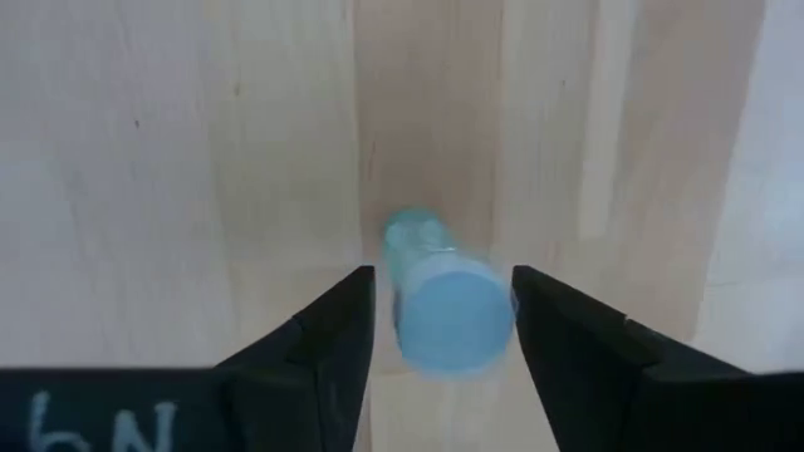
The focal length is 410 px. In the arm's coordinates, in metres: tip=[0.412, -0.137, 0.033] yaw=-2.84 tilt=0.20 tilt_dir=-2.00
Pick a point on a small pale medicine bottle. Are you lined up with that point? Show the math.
Small pale medicine bottle: pixel (451, 319)
Spot straight below the gripper: (439, 293)
Offset right in the picture ~ -0.001 m
Offset up in the picture ~ -0.001 m
Picture right, in the arm's axes = (cos(yaw), sin(yaw)) = (cos(-2.84), sin(-2.84)) = (-0.955, -0.297)
Picture up, in the arm's axes = (-sin(yaw), cos(yaw)) = (0.297, -0.955)
Move = offset right * picture right + offset up * picture up = -0.001 * (-0.955, -0.297) + (-0.001) * (0.297, -0.955) = (0.001, 0.001) m
New position = tip + move = (0.412, -0.137) + (0.001, 0.001) = (0.413, -0.136) m
Distance to move = sqrt(0.001**2 + 0.001**2) = 0.001 m
Lined up (within 0.02 m)? 0.001 < 0.02, so yes
